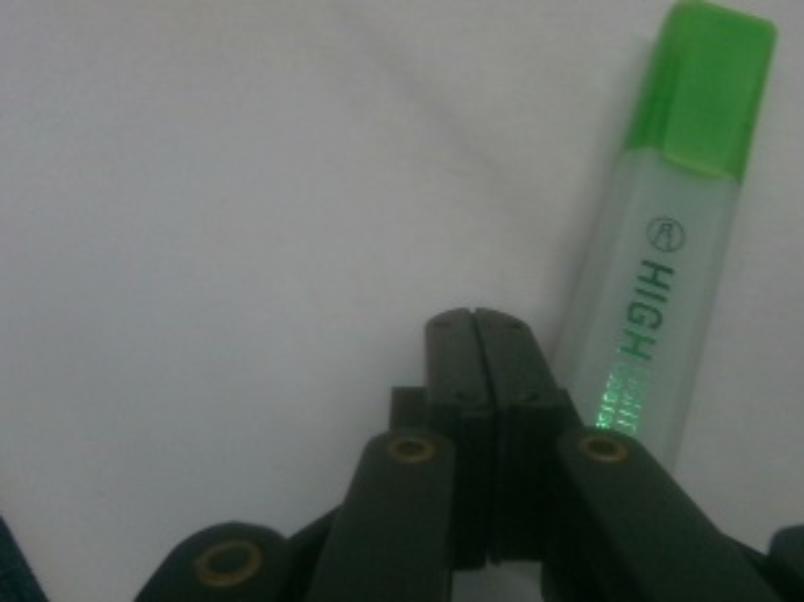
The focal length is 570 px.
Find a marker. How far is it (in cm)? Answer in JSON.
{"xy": [634, 329], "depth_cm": 10.9}
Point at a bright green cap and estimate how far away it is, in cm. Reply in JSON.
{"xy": [705, 82], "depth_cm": 11.5}
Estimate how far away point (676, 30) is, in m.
0.12
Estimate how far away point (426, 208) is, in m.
0.12
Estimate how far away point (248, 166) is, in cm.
12.5
